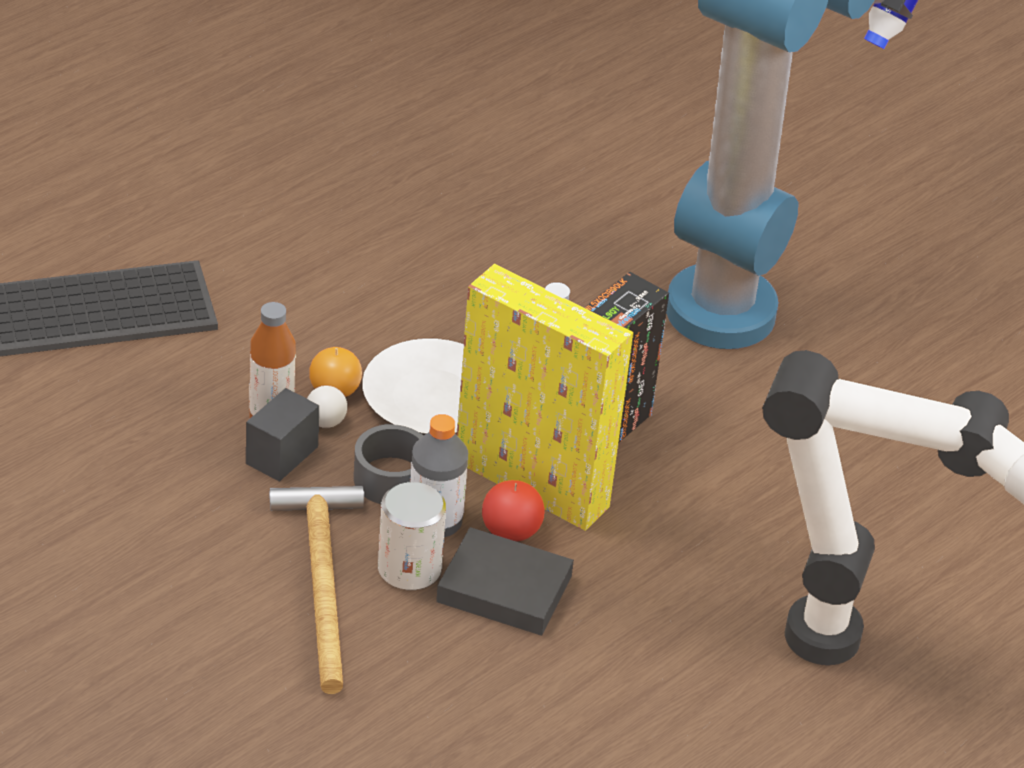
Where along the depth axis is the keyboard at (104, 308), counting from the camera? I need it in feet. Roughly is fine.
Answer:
I'd say 11 ft.
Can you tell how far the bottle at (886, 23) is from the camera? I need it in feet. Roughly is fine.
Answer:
Somewhere near 12 ft.
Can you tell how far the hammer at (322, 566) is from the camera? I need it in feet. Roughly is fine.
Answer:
That's 10 ft.
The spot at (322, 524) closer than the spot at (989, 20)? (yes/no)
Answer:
yes
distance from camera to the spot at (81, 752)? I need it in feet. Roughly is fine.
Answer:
Its depth is about 10 ft.
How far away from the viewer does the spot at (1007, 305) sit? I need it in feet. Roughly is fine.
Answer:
Roughly 12 ft.
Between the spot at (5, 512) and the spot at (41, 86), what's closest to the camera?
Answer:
The nearer one is the spot at (5, 512).
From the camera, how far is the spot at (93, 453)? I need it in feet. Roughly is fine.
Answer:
Roughly 11 ft.
